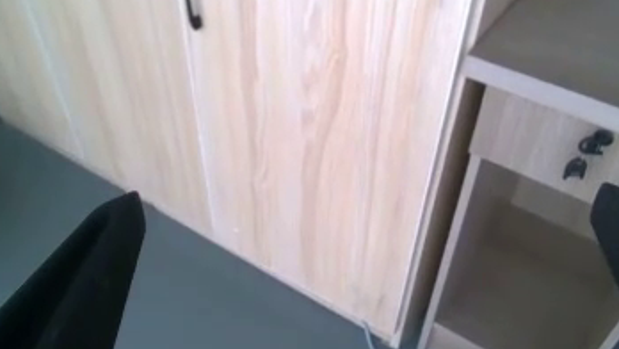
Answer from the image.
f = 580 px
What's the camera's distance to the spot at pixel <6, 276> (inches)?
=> 44.6
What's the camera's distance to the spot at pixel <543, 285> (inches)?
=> 41.9
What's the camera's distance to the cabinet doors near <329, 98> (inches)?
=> 31.6
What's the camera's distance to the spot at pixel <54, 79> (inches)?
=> 45.4
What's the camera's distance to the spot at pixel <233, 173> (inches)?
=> 39.8
